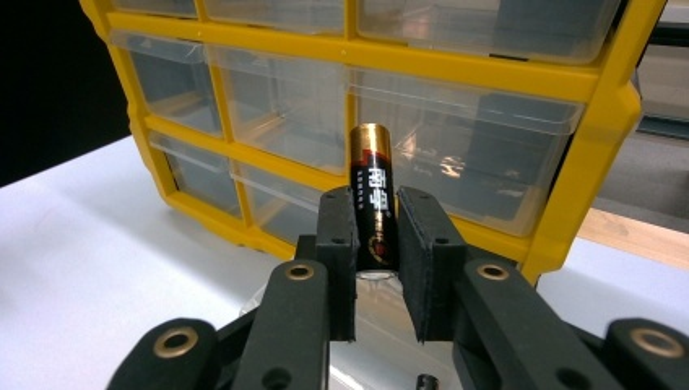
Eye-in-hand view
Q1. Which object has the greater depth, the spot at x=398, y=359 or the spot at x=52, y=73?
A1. the spot at x=52, y=73

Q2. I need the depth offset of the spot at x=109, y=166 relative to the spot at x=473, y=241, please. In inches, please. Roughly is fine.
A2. about 12 inches

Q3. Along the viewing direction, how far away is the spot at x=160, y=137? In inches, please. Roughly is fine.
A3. about 14 inches

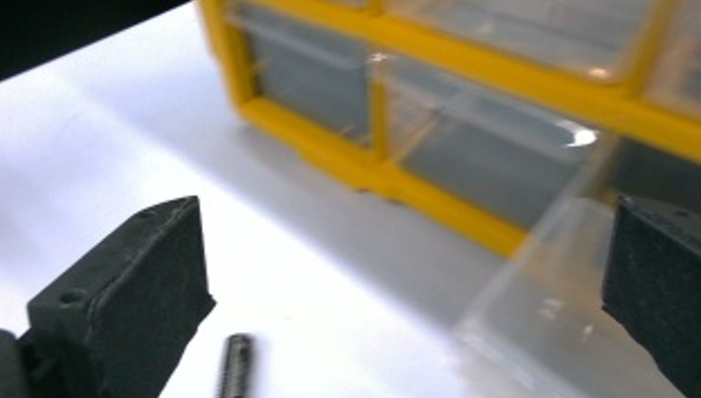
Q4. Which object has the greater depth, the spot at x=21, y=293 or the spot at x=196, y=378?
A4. the spot at x=21, y=293

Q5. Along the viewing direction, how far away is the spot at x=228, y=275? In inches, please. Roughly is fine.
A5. about 11 inches

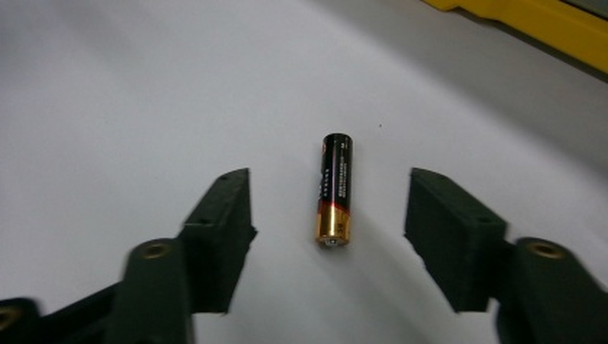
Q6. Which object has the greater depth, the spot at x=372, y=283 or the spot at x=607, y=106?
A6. the spot at x=607, y=106

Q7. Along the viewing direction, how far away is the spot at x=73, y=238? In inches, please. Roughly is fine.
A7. about 5 inches

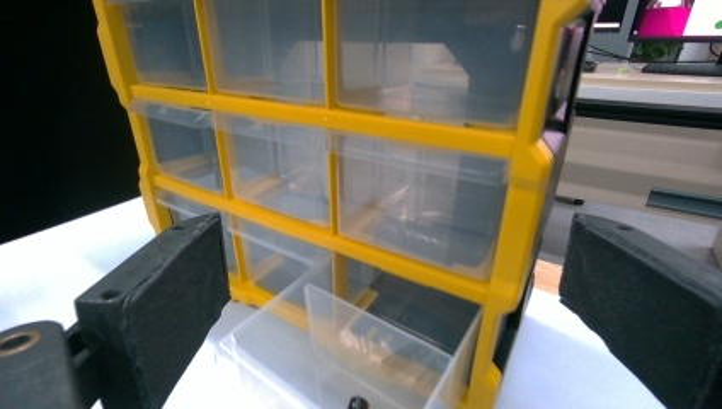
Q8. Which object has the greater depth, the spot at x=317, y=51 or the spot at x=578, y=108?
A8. the spot at x=578, y=108

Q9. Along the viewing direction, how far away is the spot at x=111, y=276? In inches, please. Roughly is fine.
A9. about 3 inches

